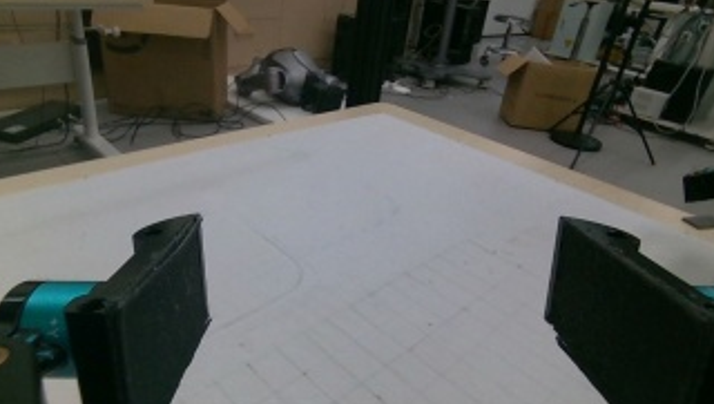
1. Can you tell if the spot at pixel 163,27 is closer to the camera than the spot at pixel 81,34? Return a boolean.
false
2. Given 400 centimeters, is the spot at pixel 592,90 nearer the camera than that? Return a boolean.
true
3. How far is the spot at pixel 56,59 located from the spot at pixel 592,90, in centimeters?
253
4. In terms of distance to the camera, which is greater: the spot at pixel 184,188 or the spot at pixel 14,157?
spot at pixel 14,157
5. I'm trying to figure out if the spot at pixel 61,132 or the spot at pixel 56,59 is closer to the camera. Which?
spot at pixel 56,59
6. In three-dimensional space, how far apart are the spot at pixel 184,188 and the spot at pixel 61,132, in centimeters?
198
